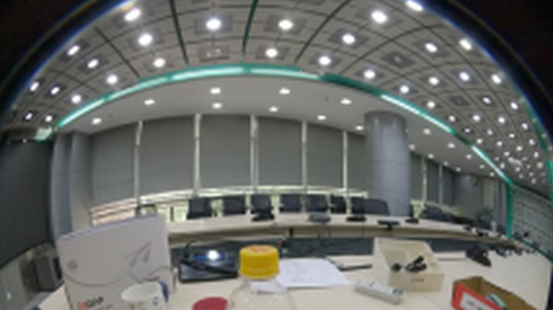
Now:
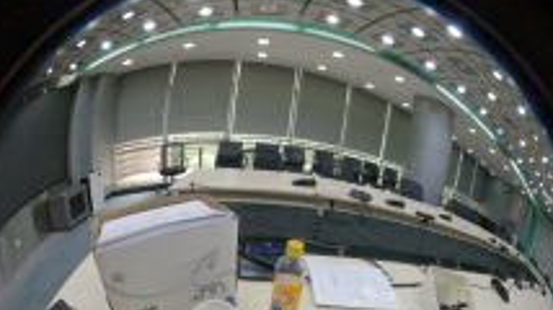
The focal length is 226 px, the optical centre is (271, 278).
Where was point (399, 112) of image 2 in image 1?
[354, 137]
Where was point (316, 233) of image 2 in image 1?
hidden
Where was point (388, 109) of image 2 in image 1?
[344, 138]
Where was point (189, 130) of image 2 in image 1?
[160, 190]
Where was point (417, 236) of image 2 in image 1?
hidden
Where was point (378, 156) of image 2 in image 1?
[343, 187]
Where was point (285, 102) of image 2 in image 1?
[245, 150]
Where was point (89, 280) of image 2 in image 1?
[59, 298]
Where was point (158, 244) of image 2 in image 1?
[102, 236]
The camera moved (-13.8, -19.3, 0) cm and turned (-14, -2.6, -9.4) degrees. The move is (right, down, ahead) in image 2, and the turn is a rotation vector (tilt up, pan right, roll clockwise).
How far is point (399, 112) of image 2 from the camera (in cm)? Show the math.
In image 1: (354, 137)
Lens distortion: too large to triangulate
Estimated depth ≈ 424.0 cm
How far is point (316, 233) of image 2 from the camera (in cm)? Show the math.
In image 1: hidden, so can't triangulate
Estimated depth ≈ 213.7 cm
